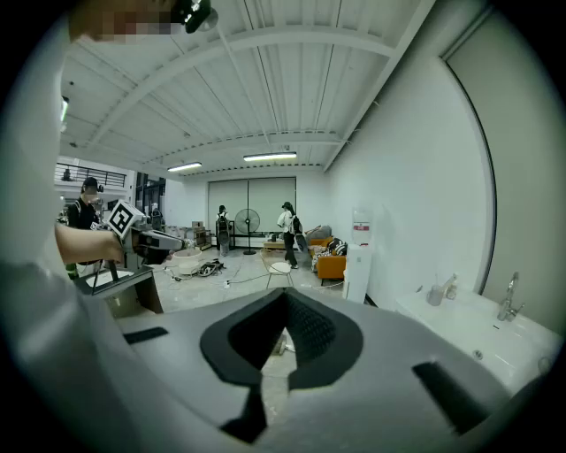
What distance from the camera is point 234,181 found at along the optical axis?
5.091 meters

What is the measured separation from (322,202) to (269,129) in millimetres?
2958

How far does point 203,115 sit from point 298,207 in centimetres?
375.0

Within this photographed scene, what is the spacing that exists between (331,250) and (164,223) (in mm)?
7645

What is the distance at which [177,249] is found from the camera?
278mm

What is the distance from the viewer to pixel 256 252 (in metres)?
4.534

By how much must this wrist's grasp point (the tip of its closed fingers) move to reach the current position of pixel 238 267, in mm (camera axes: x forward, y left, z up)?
(3010, 1103, -1082)

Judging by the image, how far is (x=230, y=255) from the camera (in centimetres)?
408.8

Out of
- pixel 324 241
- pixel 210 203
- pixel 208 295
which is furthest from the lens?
pixel 210 203

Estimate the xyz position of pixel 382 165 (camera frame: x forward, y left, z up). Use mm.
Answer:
(1393, -1270, 728)

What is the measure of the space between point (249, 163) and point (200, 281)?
3873 mm

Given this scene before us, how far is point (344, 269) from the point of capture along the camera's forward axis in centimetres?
216.2

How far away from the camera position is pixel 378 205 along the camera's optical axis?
5.066 feet

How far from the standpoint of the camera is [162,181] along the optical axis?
5.466 meters

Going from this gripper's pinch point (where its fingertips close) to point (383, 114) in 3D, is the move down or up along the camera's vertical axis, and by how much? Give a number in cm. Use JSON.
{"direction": "up", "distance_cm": 139.7}

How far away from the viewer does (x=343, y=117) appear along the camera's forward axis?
1.843m

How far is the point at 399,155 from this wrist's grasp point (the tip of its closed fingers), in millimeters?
1744

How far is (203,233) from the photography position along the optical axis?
4849 mm

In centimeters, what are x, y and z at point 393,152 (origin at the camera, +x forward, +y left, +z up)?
(113.8, -124.7, 78.0)

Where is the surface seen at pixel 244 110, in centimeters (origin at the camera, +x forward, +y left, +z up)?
(174.8, 62.7, 182.4)

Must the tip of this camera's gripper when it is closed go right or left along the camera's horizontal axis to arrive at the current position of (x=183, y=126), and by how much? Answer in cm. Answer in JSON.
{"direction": "left", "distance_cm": 189.5}

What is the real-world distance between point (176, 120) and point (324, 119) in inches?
104.91

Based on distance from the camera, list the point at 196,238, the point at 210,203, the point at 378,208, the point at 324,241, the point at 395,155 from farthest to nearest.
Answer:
the point at 210,203 → the point at 196,238 → the point at 324,241 → the point at 378,208 → the point at 395,155

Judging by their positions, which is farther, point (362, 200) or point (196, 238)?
point (196, 238)

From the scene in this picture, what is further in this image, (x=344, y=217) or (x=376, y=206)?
(x=344, y=217)

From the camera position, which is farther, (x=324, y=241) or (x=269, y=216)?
(x=269, y=216)

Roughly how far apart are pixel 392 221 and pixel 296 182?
373.3 centimetres
